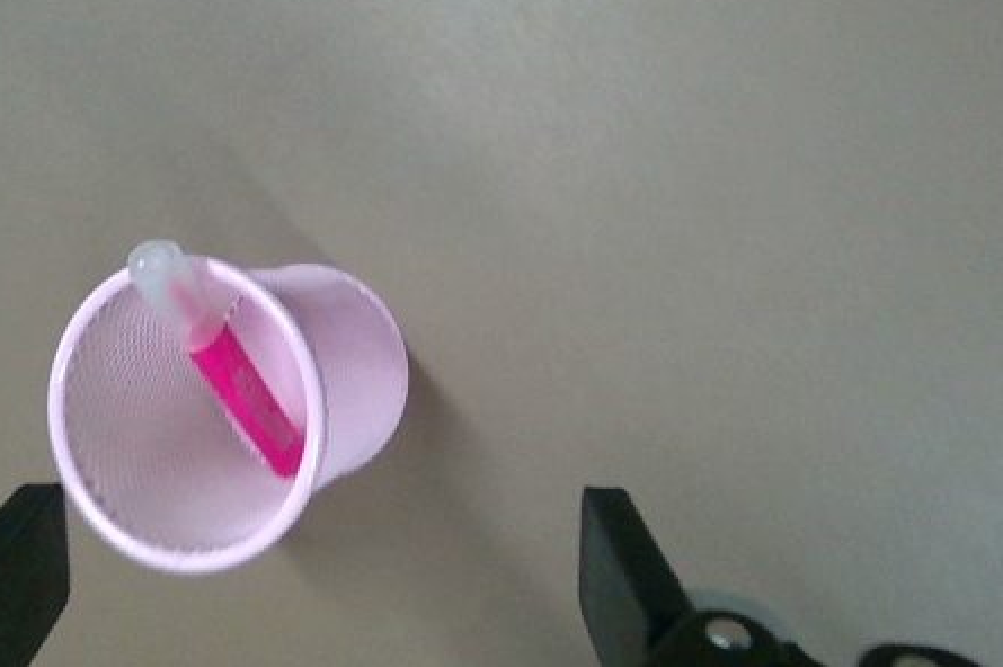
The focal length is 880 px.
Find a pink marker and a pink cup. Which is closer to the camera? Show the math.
Pink marker: at (158, 267), depth ≈ 23.8 cm
Pink cup: at (158, 472), depth ≈ 28.3 cm
Compare the depths: 23.8 < 28.3
Answer: pink marker
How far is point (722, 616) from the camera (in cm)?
10.7
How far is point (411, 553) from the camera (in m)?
0.32
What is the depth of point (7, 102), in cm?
38.7
